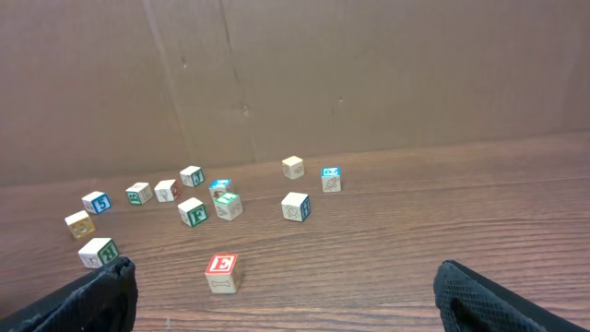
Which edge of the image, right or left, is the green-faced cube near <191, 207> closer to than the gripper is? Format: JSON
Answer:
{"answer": "left"}
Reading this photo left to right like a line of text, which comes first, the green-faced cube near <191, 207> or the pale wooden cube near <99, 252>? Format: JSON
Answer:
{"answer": "the pale wooden cube"}
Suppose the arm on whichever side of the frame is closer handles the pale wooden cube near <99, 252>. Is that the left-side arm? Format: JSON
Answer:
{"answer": "yes"}
